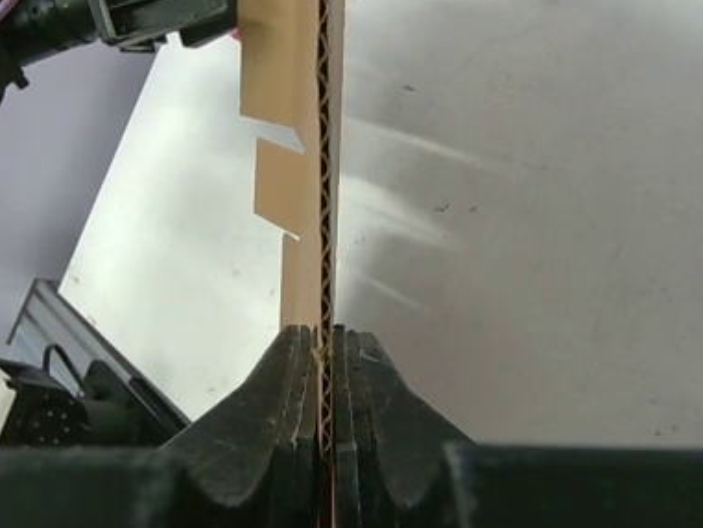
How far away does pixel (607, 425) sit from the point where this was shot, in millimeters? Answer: About 437 mm.
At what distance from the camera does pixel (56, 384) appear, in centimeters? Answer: About 63.7 cm from the camera.
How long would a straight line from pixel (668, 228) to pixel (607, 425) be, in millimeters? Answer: roughly 122 mm
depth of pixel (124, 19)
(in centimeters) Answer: Somewhere near 48.6 cm.
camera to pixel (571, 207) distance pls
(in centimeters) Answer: That's 47.8 cm.
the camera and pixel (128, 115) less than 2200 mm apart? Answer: yes
